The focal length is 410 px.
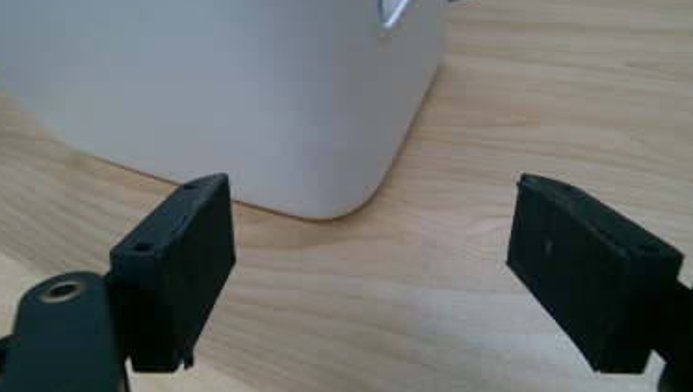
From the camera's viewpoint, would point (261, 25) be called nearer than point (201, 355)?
Yes

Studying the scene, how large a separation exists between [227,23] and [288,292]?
12.2cm

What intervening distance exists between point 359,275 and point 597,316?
124mm

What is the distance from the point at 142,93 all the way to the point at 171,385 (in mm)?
126

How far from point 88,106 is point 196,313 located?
0.177 m

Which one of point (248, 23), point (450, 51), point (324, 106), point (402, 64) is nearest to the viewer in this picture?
point (248, 23)

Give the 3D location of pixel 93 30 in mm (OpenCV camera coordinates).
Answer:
(-96, -63, 149)

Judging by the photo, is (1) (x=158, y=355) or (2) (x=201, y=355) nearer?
(1) (x=158, y=355)

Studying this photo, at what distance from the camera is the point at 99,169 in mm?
273

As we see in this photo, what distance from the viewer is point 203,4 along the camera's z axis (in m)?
0.117

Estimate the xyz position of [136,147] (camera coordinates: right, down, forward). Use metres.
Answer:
(-0.115, -0.027, 0.218)

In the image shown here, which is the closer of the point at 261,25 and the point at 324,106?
the point at 261,25

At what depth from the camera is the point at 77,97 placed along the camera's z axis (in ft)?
0.658

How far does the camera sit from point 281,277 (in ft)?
0.644

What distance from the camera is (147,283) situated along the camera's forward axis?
66 mm

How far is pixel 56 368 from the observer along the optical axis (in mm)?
49

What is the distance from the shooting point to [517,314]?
0.167 metres

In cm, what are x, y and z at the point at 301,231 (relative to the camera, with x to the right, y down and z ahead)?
(-2.3, 1.8, 21.1)

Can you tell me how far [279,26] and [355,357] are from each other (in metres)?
0.129

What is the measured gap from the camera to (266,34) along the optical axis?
11.9cm

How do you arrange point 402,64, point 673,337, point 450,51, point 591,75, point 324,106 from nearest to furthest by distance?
1. point 673,337
2. point 324,106
3. point 402,64
4. point 591,75
5. point 450,51

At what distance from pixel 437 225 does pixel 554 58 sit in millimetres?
147

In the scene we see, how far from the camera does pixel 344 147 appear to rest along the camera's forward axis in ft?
0.538
